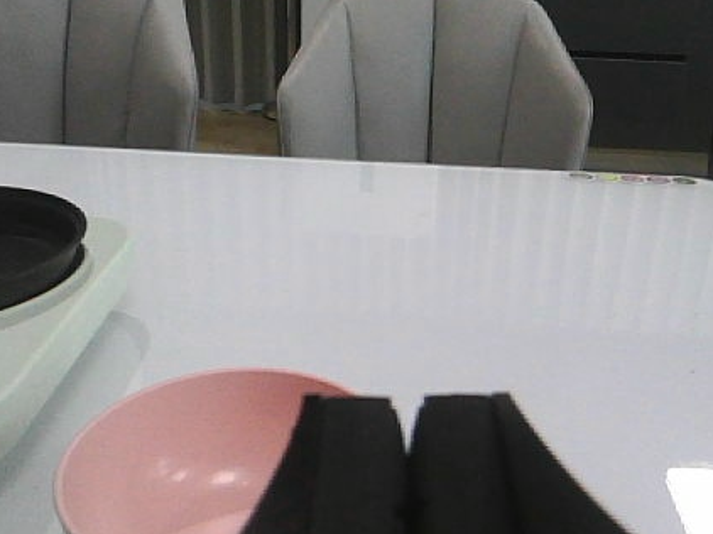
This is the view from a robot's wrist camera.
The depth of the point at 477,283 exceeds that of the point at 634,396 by 139mm.
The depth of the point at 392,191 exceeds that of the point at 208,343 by 295mm.
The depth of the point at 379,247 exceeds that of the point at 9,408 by 321mm.
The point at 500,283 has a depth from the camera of 645mm.
